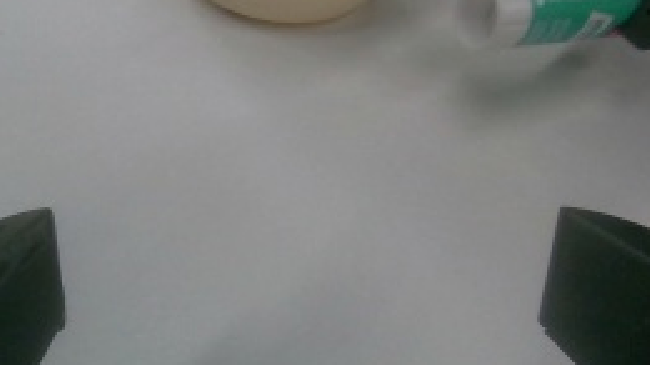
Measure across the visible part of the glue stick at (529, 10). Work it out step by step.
Physical span ≈ 7.0 cm
Opposite edges: (458, 16), (638, 3)
Span in pixels = √((638 - 458)² + (16 - 3)²) = 180 px
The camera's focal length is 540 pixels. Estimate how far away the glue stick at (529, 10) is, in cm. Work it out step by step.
Distance from the camera = focal length · physical span / span in pixels = 540 · 7.0 / 180 = 21.0 cm
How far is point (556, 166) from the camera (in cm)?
20.6
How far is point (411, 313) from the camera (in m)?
0.160
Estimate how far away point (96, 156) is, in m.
0.189
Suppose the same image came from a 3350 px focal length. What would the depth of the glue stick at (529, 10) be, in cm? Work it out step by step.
Distance from the camera = focal length · physical span / span in pixels = 3350 · 7.0 / 180 = 130.3 cm
